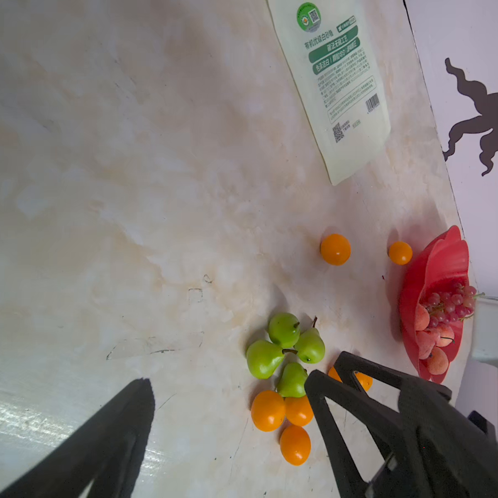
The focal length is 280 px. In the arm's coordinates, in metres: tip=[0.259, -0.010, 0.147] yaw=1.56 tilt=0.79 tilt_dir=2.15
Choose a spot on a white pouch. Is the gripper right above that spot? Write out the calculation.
White pouch: pixel (323, 38)
Spot straight below the gripper: (145, 304)
Gap right in the image ≈ 0.168 m
Gap up in the image ≈ 0.225 m
Image right, in the arm's axes = (cos(yaw), sin(yaw)) = (cos(1.56), sin(1.56)) = (0.011, 1.000)
Image up, in the arm's axes = (-sin(yaw), cos(yaw)) = (-1.000, 0.011)
Move = gap right · image right + gap up · image up = 0.168 · (0.011, 1.000) + 0.225 · (-1.000, 0.011) = (-0.223, 0.170) m
New position = tip + move = (0.259, -0.010) + (-0.223, 0.170) = (0.036, 0.160) m
Length of the move = √((-0.223)² + 0.170²) = 0.280 m
Lined up (within 0.02 m)? 0.280 ≥ 0.02, so no
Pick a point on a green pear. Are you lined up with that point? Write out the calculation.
Green pear: pixel (293, 377)
Spot straight below the gripper: (145, 304)
Gap right in the image ≈ 0.133 m
Gap up in the image ≈ -0.092 m
Image right, in the arm's axes = (cos(yaw), sin(yaw)) = (cos(1.56), sin(1.56)) = (0.011, 1.000)
Image up, in the arm's axes = (-sin(yaw), cos(yaw)) = (-1.000, 0.011)
Move = gap right · image right + gap up · image up = 0.133 · (0.011, 1.000) + (-0.092) · (-1.000, 0.011) = (0.093, 0.132) m
New position = tip + move = (0.259, -0.010) + (0.093, 0.132) = (0.352, 0.122) m
Length of the move = √(0.093² + 0.132²) = 0.161 m
Lined up (within 0.02 m)? 0.161 ≥ 0.02, so no
